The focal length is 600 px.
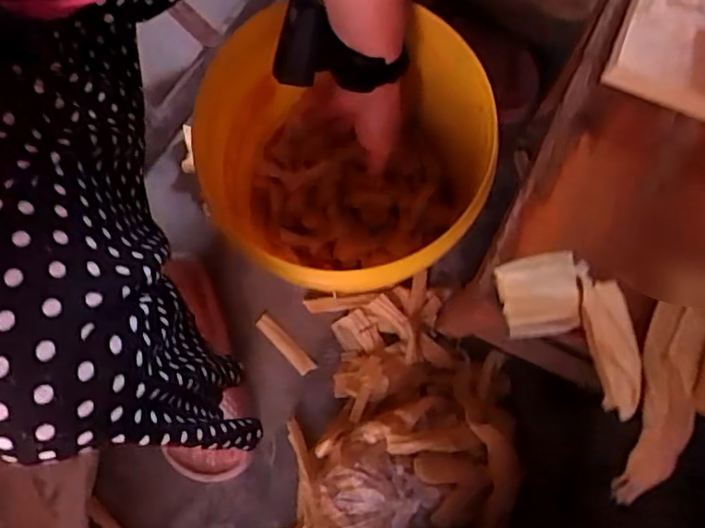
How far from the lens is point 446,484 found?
0.608 m

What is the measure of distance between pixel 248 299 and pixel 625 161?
49.7cm

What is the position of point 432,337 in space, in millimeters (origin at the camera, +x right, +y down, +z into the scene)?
(93, 85, 702)

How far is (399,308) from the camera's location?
0.701 metres

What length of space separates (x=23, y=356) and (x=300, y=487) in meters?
0.474

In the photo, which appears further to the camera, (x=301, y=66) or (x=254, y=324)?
(x=254, y=324)

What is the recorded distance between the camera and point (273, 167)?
67.2cm

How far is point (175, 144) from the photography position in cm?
74.2

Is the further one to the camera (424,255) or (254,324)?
(254,324)

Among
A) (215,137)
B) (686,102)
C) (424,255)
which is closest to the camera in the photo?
(686,102)

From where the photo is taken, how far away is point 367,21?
443 millimetres

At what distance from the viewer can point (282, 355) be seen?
703mm

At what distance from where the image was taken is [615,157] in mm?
300

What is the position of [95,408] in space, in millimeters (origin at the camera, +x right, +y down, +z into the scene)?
(-115, 65, 270)

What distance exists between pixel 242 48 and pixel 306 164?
0.165 metres

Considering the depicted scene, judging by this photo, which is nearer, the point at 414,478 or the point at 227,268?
the point at 414,478

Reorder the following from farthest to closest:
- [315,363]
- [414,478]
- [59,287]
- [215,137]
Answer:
1. [315,363]
2. [414,478]
3. [215,137]
4. [59,287]

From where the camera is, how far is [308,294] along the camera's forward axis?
2.365 feet

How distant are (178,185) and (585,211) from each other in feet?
1.831

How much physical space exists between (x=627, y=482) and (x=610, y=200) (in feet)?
0.450

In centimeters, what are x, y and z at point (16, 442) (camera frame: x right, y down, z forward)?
(-14.4, 7.6, 25.8)

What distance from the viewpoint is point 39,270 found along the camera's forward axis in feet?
0.865

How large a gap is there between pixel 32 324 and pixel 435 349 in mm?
503
